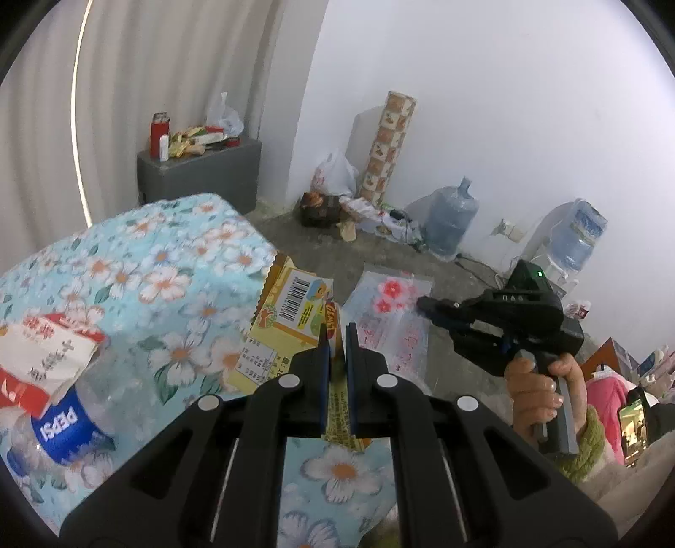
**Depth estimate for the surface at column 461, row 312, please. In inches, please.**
roughly 9.0 inches

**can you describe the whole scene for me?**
a black gripper is over a surface covered in light blue floral fabric, with a yellow wrapper at its fingers and a pepsi bottle lying off to the left. on the right, someone's hand is holding another black gripper-like device. in the background there are big clear blue water jugs by a white wall, a grey box with clutter on top, and a curtain.

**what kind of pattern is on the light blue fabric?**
it has a floral print with white and pinkish flowers and green leaves.

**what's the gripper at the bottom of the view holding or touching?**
a yellow wrapper with a barcode

